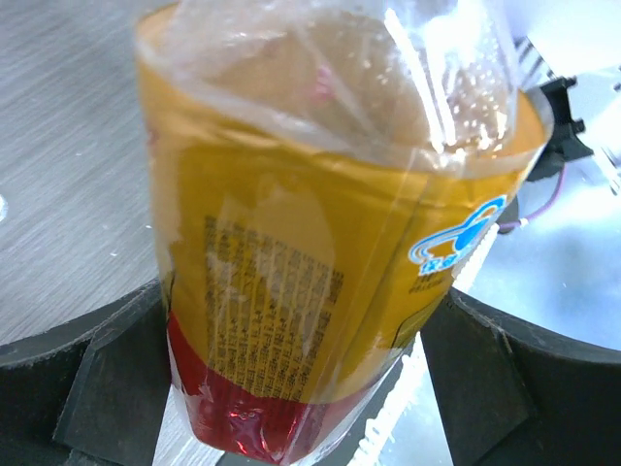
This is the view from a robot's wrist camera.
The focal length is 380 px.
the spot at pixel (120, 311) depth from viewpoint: 104 millimeters.
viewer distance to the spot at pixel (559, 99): 367 millimeters.
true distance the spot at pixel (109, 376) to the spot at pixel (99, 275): 233 millimeters.
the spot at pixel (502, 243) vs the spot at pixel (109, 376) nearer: The spot at pixel (109, 376).
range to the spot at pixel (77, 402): 77 millimeters.
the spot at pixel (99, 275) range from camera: 291 millimeters.
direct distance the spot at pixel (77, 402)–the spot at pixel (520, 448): 91 millimeters.
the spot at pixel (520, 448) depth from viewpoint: 77 millimeters.
